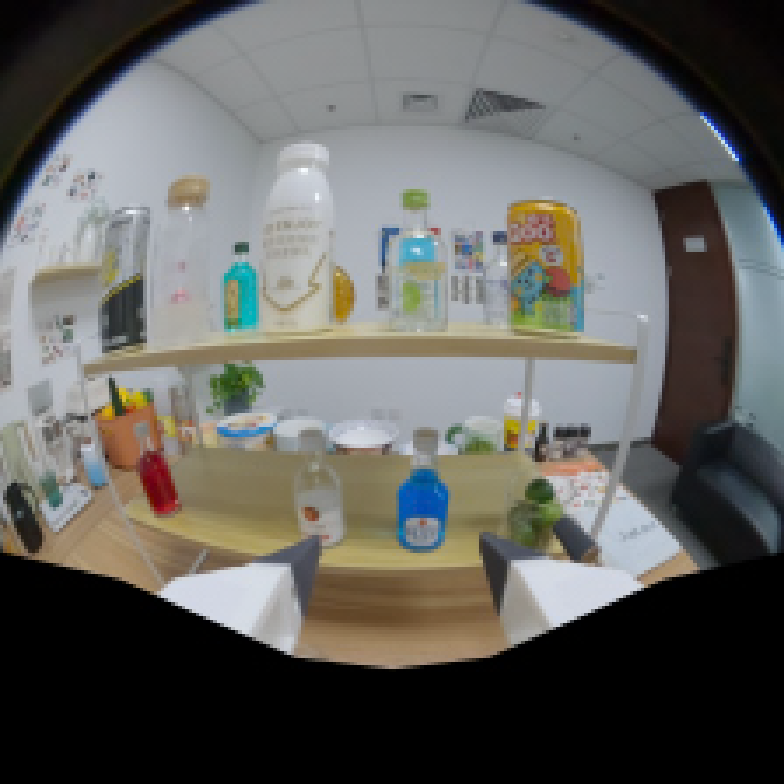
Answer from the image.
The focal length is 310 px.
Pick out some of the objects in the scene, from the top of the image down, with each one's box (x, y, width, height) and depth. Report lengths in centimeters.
1. white bottle: [259, 144, 73, 188]; 17.7 cm
2. clear bottle with tan cap: [147, 175, 63, 171]; 17.5 cm
3. clear bottle with green cap: [388, 189, 60, 143]; 16.9 cm
4. yellow soda can: [508, 200, 76, 132]; 15.3 cm
5. clear glass bottle: [483, 231, 28, 98]; 26.2 cm
6. clear glass bottle: [224, 242, 35, 90]; 27.5 cm
7. green potted plant: [206, 364, 56, 52]; 135.1 cm
8. clear glass bottle: [172, 385, 24, 70]; 63.8 cm
9. red liquid bottle: [133, 424, 49, 94]; 22.2 cm
10. blue liquid bottle: [399, 427, 49, 126]; 21.2 cm
11. white bottle: [294, 430, 52, 116]; 21.2 cm

